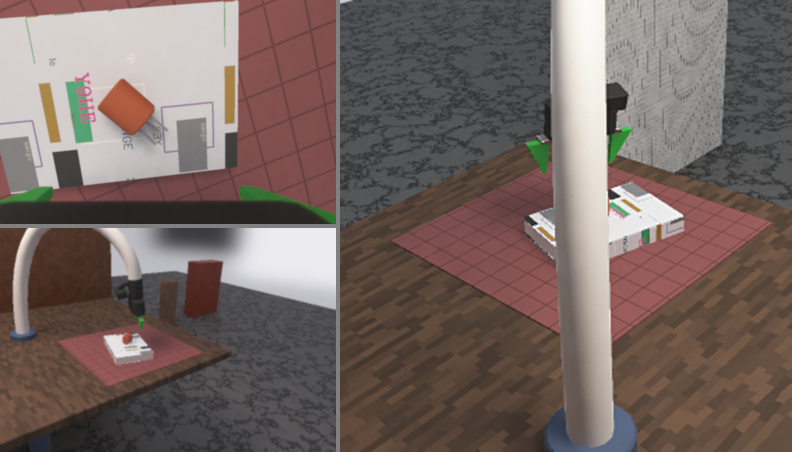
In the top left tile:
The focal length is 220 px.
> Tell me the gap between the fingertips and the plug. I need it in inches.
2.0 inches
